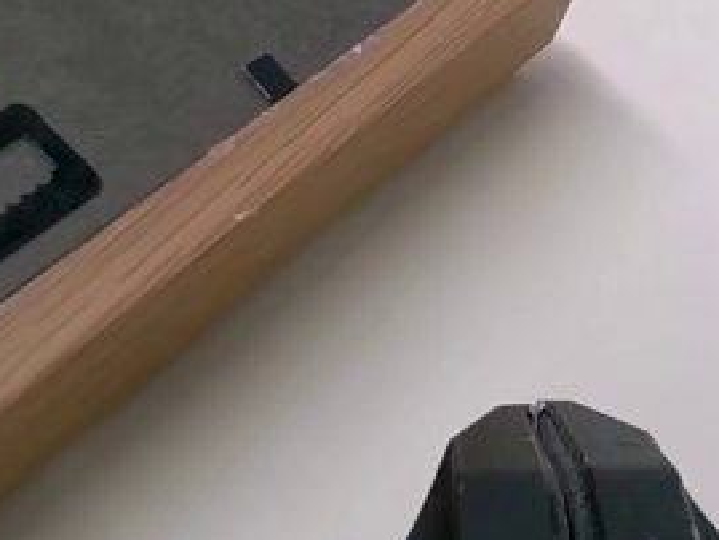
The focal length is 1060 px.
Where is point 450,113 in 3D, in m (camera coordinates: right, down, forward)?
(0.013, -0.021, 0.146)

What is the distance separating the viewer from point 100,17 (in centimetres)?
13.2

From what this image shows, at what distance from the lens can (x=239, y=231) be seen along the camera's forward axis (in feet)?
0.39

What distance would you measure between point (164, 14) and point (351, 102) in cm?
2.7

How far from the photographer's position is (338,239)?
147 mm

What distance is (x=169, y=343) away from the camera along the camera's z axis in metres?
0.13

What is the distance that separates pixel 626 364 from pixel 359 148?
4.5 centimetres

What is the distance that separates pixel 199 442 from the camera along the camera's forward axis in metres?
0.13

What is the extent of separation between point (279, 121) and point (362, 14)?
0.072ft

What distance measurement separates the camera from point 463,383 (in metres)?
0.13

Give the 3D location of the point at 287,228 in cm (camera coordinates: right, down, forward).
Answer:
(-0.9, -0.5, 13.2)

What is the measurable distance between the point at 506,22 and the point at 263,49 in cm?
3.3

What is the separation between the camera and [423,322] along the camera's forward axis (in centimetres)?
13.9

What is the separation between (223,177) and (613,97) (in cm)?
7.1

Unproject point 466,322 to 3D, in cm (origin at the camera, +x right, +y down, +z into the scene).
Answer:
(1.4, 0.7, 14.0)

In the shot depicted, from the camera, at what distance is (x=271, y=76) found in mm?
130

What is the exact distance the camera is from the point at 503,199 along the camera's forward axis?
0.15 metres

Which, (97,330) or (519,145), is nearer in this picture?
(97,330)

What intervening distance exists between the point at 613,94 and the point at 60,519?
0.10 metres
